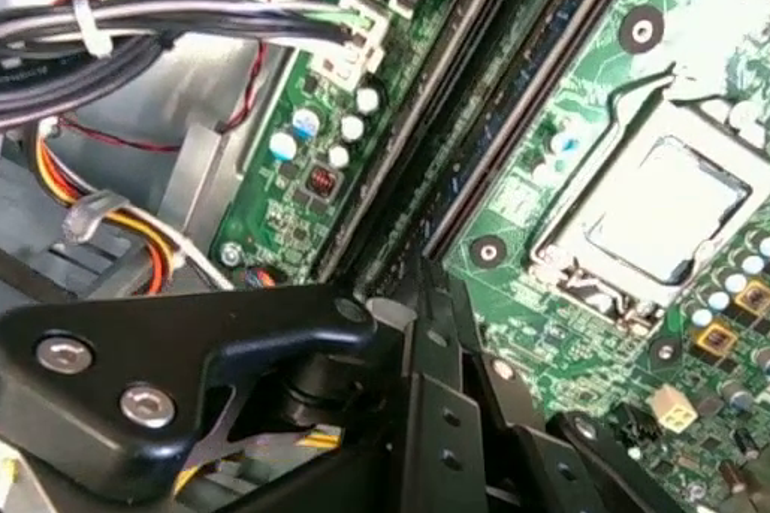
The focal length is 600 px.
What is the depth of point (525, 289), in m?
0.201
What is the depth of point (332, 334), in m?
0.110
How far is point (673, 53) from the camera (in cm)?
16.2
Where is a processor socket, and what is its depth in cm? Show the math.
Position in the image: (643, 216)
Edge pixels: (602, 285), (713, 118)
Size in pixels = √((713 − 602)² + (285 − 118)²) = 201 px
True size ≈ 5.7 cm
Depth = focal length × true size / size in pixels = 600 × 5.7 / 201 = 17.0 cm
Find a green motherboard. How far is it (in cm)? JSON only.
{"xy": [660, 256], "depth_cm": 18.7}
